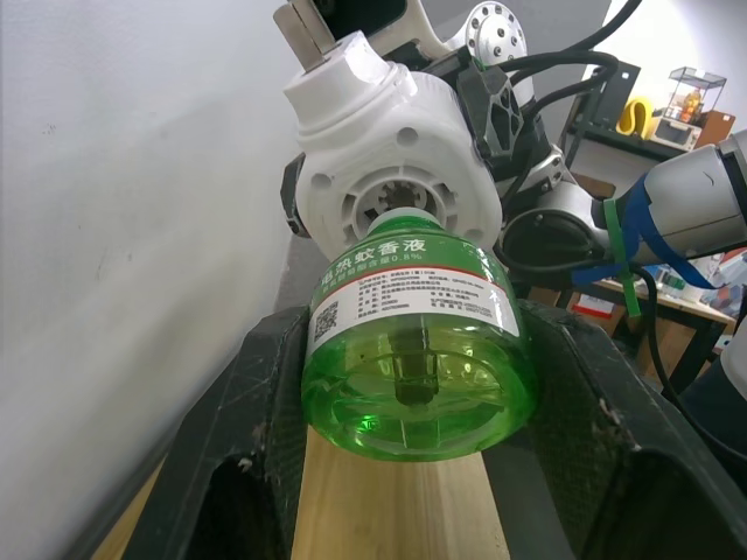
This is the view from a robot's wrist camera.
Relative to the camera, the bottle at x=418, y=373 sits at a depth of 8.0 cm.
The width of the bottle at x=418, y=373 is 3.6 cm.
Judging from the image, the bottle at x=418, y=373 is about 5.1 cm long.
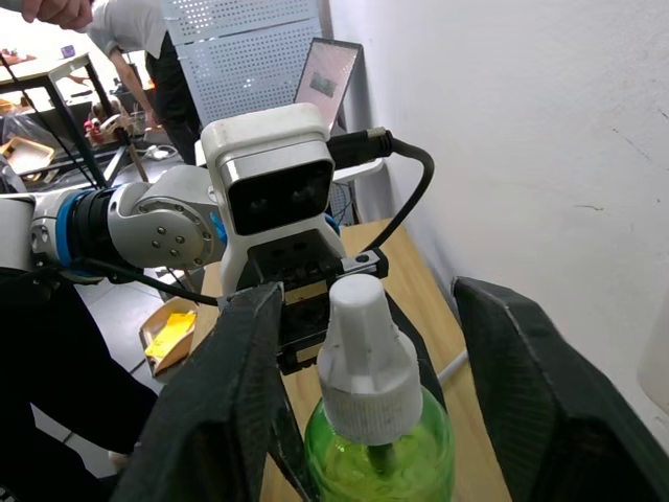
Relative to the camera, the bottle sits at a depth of 10.2 cm.
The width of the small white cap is 2.5 cm.
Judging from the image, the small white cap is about 4.3 cm long.
